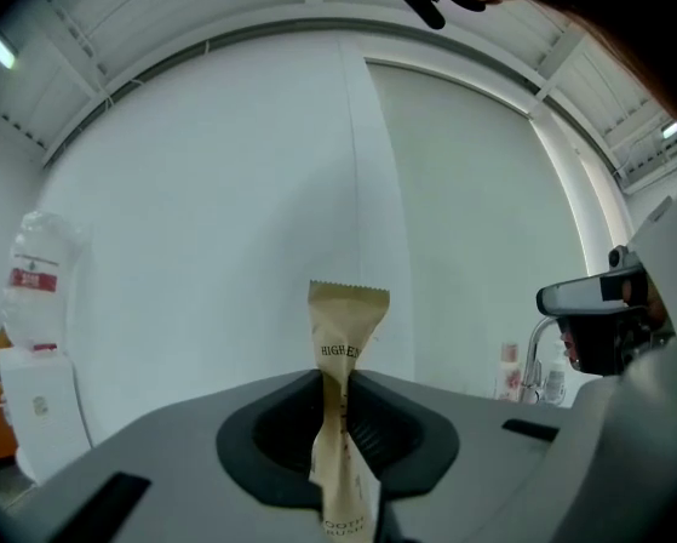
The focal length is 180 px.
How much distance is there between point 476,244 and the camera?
1.509 feet

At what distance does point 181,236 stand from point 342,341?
0.45m

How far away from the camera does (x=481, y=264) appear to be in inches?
17.57

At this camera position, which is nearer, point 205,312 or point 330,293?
point 330,293

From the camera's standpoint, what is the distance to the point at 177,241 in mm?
335

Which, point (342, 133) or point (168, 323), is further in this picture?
point (342, 133)

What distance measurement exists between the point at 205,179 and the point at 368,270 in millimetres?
474

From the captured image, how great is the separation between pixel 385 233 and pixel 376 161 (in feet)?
0.76

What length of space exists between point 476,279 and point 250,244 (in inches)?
23.28

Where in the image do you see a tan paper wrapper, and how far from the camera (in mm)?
(344, 337), 105 mm

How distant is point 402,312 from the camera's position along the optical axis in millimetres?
454

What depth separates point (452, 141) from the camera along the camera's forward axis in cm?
53.7

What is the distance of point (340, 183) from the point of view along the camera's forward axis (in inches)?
18.08

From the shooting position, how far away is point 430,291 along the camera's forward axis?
19.37 inches

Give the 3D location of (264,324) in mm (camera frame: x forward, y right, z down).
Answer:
(364, -158, 112)

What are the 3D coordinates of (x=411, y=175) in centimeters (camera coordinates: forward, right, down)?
(58.7, 25.6, -34.1)

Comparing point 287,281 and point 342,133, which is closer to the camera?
point 287,281

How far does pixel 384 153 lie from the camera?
0.53 meters
